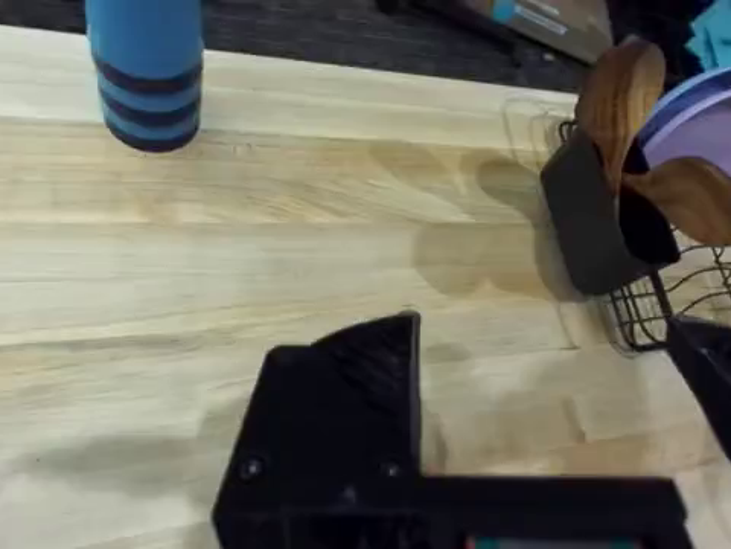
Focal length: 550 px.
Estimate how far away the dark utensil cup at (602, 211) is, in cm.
50.1
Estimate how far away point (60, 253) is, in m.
0.41
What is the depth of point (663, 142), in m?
0.62
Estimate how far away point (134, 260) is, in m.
0.43
